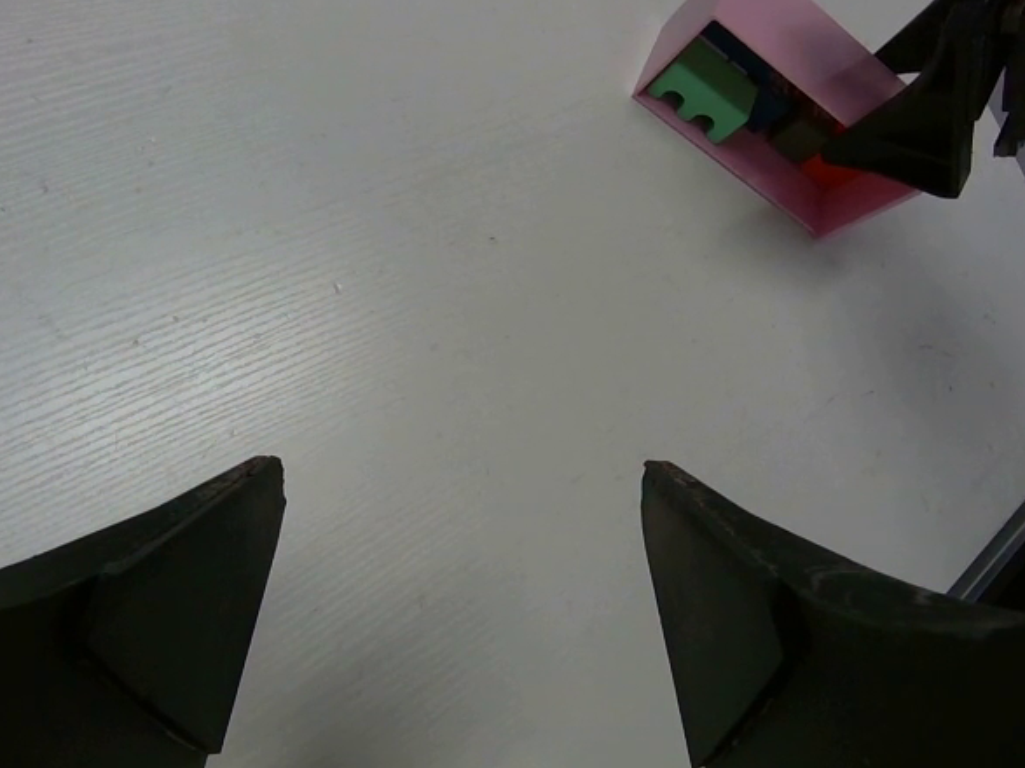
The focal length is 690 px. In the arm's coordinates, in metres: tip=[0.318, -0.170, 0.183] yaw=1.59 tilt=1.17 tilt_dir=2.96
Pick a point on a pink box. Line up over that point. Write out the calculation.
Pink box: at (769, 14)
Where the gripper would land: (308, 520)
Error right in the image ≈ 0.216 m
Error up in the image ≈ 0.279 m
Image right, in the arm's axes = (cos(yaw), sin(yaw)) = (cos(1.59), sin(1.59)) = (-0.019, 1.000)
Image up, in the arm's axes = (-sin(yaw), cos(yaw)) = (-1.000, -0.019)
Move = error right · image right + error up · image up = 0.216 · (-0.019, 1.000) + 0.279 · (-1.000, -0.019) = (-0.283, 0.211) m
New position = tip + move = (0.318, -0.170) + (-0.283, 0.211) = (0.035, 0.041) m
Distance to move = √((-0.283)² + 0.211²) = 0.353 m
Lined up before moving (within 0.02 m)? 0.353 ≥ 0.02, so no
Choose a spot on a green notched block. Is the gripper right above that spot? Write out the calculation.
Green notched block: at (715, 89)
Where the gripper would land: (308, 520)
Error right in the image ≈ 0.212 m
Error up in the image ≈ 0.256 m
Image right, in the arm's axes = (cos(yaw), sin(yaw)) = (cos(1.59), sin(1.59)) = (-0.019, 1.000)
Image up, in the arm's axes = (-sin(yaw), cos(yaw)) = (-1.000, -0.019)
Move = error right · image right + error up · image up = 0.212 · (-0.019, 1.000) + 0.256 · (-1.000, -0.019) = (-0.260, 0.207) m
New position = tip + move = (0.318, -0.170) + (-0.260, 0.207) = (0.058, 0.037) m
Distance to move = √((-0.260)² + 0.207²) = 0.332 m
Lined up (within 0.02 m)? 0.332 ≥ 0.02, so no
